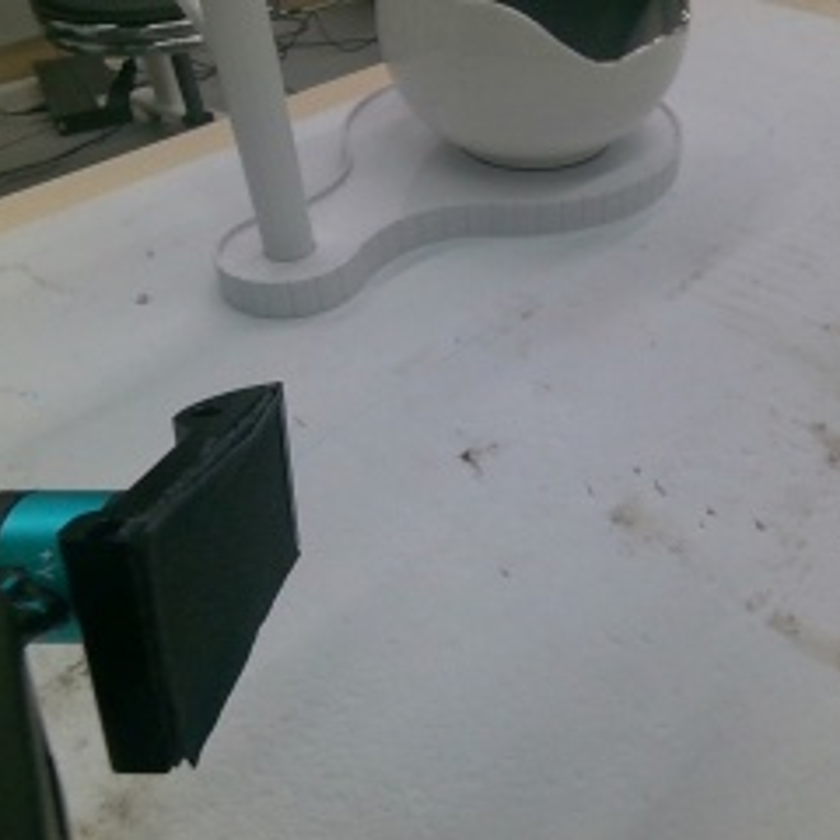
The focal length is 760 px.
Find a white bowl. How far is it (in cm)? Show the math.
Location: (530, 103)
Opposite edges: (388, 69), (656, 103)
Span in pixels = sqrt((656 - 388)^2 + (103 - 69)^2) = 270 px
Real span ≈ 11.5 cm
Distance from the camera = focal length * real span / span in pixels = 760 * 11.5 / 270 = 32.4 cm
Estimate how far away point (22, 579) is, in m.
0.075
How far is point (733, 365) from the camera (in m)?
0.272
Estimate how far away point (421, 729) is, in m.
0.177
